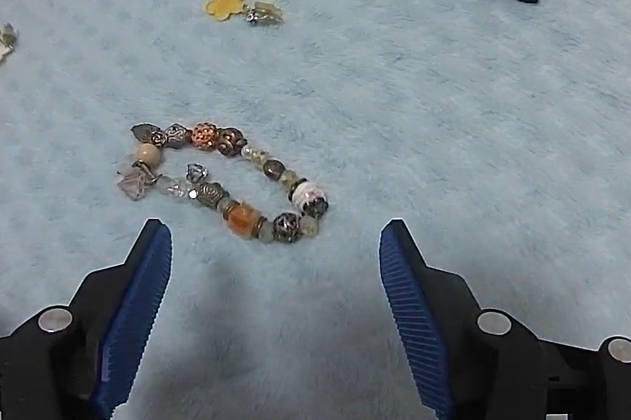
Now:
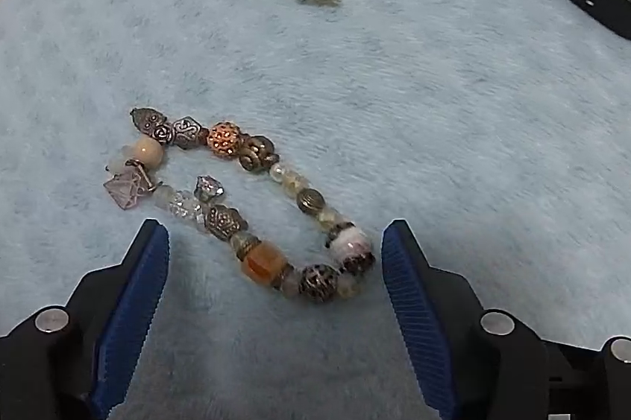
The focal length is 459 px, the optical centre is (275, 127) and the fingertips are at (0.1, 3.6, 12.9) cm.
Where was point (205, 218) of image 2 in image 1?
[196, 194]
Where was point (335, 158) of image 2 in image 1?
[289, 135]
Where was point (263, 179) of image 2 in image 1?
[238, 160]
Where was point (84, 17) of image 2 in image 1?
[84, 63]
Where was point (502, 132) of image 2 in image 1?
[419, 95]
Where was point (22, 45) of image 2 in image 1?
[36, 93]
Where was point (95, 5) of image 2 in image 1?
[92, 53]
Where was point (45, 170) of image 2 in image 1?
[70, 183]
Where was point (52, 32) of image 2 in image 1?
[59, 79]
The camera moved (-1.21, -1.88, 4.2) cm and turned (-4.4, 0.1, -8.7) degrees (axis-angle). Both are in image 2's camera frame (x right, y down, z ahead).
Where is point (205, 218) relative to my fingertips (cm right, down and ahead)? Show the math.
In image 1: (196, 194)
Lens distortion: small
Without the rotation = (196, 194) rotated by (4.4, -0.1, 8.7) degrees = (189, 146)
Shift in y = 146 - 218 = -72 px
Pixels from centre = 146 - 127 = 19 px
Depth = (focal length * move down - pixels from centre * move ahead) / shift = (459 * (-1.88) - 19 * 4.2) / (-72) = (-862.92 - 79.8) / (-72) = -942.72 / (-72) = 13.1 cm
Right of the camera = (x - centre x) * depth / focal length = (205 - 275) * 13.1 / 459 = -2.0 cm
Down from the camera = (y - centre y) * depth / focal length = (218 - 127) * 13.1 / 459 = 2.6 cm
Offset = (right, down, depth) - fingertips = (-2.0, 2.6, 13.1) - (0.1, 3.6, 12.9) = (-2.1, -1.0, 0.2) cm
Would the fingertips close on that exact spot? maybe
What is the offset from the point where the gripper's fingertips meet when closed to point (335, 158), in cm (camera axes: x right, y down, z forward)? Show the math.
In image 1: (289, 135)
Lens distortion: small
Without the rotation = (289, 135) rotated by (4.4, -0.1, 8.7) degrees = (290, 102)
Shift in y = 102 - 158 = -56 px
Pixels from centre = 102 - 127 = -25 px
Depth = (focal length * move down - pixels from centre * move ahead) / shift = (459 * (-1.88) - (-25) * 4.2) / (-56) = (-862.92 - (-105)) / (-56) = -757.92 / (-56) = 13.5 cm
Right of the camera = (x - centre x) * depth / focal length = (335 - 275) * 13.5 / 459 = 1.8 cm
Down from the camera = (y - centre y) * depth / focal length = (158 - 127) * 13.5 / 459 = 0.9 cm
Offset = (right, down, depth) - fingertips = (1.8, 0.9, 13.5) - (0.1, 3.6, 12.9) = (1.7, -2.7, 0.6) cm
Would the fingertips close on that exact spot? no
